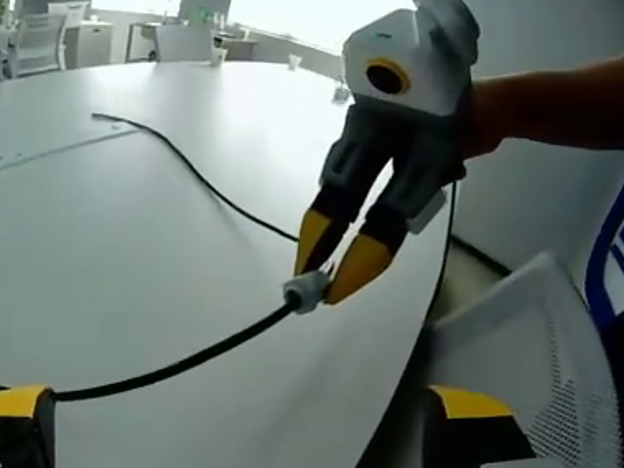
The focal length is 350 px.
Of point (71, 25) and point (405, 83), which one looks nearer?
point (405, 83)

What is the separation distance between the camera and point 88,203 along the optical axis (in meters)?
0.366

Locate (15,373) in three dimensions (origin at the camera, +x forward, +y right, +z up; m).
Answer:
(0.174, -0.215, -0.107)

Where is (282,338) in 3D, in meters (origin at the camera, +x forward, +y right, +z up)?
(0.310, -0.025, -0.096)

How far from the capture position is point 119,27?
2950 millimetres

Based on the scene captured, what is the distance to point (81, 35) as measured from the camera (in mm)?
2439

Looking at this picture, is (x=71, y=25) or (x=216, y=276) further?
(x=71, y=25)

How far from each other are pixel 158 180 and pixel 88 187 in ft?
0.344

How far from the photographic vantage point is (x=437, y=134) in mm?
206

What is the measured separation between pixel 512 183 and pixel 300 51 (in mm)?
1884

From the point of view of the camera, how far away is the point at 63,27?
2022 millimetres

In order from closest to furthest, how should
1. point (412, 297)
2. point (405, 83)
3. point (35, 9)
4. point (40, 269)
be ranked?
point (405, 83) → point (40, 269) → point (412, 297) → point (35, 9)

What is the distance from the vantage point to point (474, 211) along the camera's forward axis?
2395 millimetres

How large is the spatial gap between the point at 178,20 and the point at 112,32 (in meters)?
0.714

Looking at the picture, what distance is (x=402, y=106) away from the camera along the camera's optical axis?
199mm

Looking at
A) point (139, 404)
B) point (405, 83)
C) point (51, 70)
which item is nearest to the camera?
point (405, 83)

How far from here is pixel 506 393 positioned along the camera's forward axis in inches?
9.87

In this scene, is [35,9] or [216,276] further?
[35,9]

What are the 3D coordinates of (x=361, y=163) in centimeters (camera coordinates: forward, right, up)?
(23.1, 3.4, 4.7)

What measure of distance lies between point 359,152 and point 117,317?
0.237 m

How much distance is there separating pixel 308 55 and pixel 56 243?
2.655 meters

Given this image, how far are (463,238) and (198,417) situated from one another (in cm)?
260.9

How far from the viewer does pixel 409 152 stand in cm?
22.6
